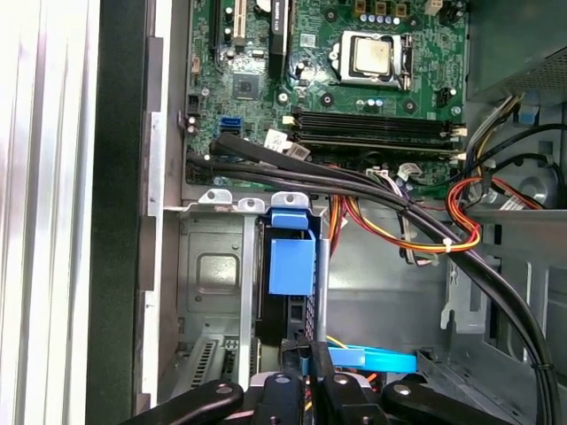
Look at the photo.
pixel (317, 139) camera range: 0.30 meters
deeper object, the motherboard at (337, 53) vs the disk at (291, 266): the motherboard
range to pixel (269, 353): 0.17 meters
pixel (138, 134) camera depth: 0.14 meters
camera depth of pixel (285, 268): 0.16 meters
